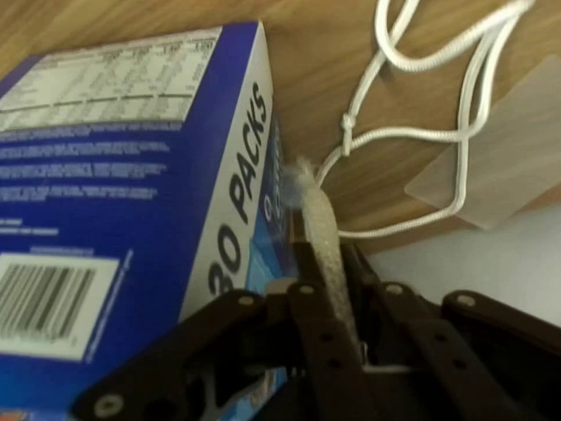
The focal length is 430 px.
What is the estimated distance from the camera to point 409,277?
1.389 feet

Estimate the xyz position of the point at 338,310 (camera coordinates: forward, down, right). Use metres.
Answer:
(0.144, 0.033, 0.019)

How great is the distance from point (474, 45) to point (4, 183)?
0.266 m

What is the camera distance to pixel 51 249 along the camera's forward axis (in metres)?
0.140

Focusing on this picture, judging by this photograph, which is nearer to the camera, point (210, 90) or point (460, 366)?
point (460, 366)

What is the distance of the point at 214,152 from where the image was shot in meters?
0.169

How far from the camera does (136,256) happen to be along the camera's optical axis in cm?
13.4

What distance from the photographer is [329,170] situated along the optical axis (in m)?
0.354

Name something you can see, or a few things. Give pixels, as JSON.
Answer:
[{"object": "clear sheet", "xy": [523, 143]}, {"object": "thin white rope", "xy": [464, 136]}, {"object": "thick white rope", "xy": [320, 224]}]

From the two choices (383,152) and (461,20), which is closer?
(461,20)

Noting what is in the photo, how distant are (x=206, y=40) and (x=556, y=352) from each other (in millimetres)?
216

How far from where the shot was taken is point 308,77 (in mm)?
287

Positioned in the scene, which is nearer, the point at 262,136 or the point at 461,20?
the point at 262,136

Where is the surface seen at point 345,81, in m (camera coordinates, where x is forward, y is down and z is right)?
(0.289, -0.085, 0.043)

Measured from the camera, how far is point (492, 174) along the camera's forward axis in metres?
0.348

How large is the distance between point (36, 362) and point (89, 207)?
0.060m

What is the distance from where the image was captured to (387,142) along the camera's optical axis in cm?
32.9

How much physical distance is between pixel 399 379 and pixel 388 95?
23.8 cm
